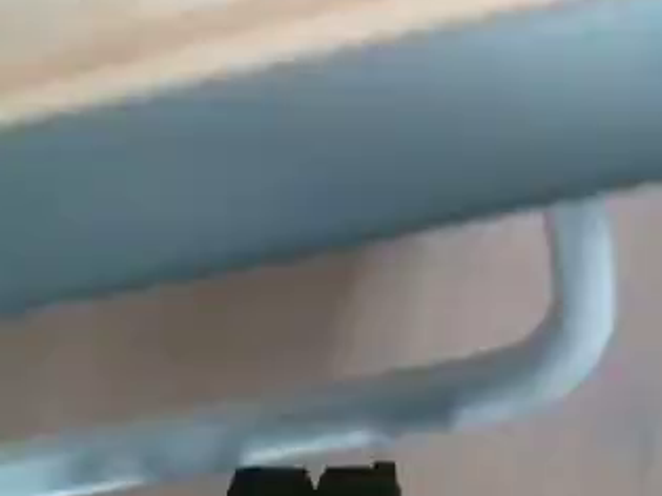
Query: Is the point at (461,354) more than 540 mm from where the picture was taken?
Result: no
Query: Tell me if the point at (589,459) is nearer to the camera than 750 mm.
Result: yes
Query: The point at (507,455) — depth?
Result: The camera is 382 mm from the point at (507,455).
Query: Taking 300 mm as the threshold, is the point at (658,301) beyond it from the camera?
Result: yes
